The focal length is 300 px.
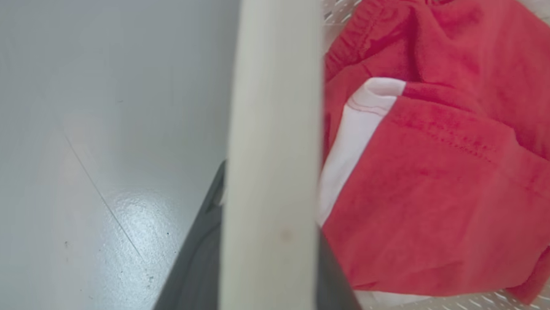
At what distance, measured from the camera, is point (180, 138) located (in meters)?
0.18

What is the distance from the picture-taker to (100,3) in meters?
0.16

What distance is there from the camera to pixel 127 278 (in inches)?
7.34

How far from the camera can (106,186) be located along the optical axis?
173 mm

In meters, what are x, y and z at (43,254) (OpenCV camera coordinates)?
(-0.139, 0.060, 0.174)

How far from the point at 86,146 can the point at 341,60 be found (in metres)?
0.15

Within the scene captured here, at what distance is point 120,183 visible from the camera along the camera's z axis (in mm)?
175

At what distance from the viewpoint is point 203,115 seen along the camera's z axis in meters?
0.18

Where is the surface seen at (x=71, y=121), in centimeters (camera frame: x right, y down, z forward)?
(-11.7, -1.9, 16.2)

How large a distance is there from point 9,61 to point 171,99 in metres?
0.09

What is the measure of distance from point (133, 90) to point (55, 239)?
100 millimetres

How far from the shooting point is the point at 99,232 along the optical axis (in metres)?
0.18

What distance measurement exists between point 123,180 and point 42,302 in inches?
3.60

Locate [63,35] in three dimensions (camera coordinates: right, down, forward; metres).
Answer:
(-0.121, -0.068, 0.155)

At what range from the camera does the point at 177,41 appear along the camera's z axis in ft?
0.58

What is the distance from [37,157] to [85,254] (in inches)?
2.55

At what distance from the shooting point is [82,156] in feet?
0.55

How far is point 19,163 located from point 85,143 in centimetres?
3.8
